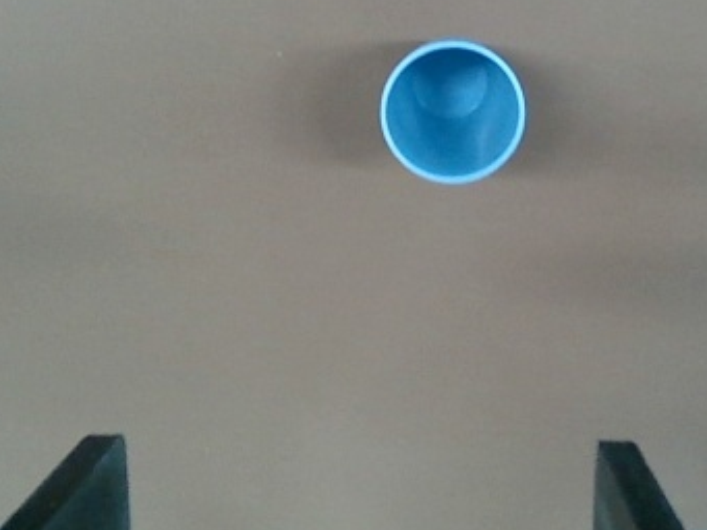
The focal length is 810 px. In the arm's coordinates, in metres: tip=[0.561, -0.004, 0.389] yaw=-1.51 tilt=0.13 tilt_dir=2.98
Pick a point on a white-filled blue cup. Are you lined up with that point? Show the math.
White-filled blue cup: pixel (450, 102)
Spot straight below the gripper: (412, 142)
Gap right in the image ~ 0.024 m
Gap up in the image ~ 0.012 m
Image right, in the arm's axes = (cos(yaw), sin(yaw)) = (cos(-1.51), sin(-1.51)) = (0.061, -0.998)
Image up, in the arm's axes = (-sin(yaw), cos(yaw)) = (0.998, 0.061)
Move = gap right * image right + gap up * image up = 0.024 * (0.061, -0.998) + 0.012 * (0.998, 0.061) = (0.013, -0.023) m
New position = tip + move = (0.561, -0.004) + (0.013, -0.023) = (0.574, -0.027) m
Length of the move = sqrt(0.013**2 + (-0.023)**2) = 0.026 m
Lined up (within 0.02 m)? 0.026 >= 0.02, so no
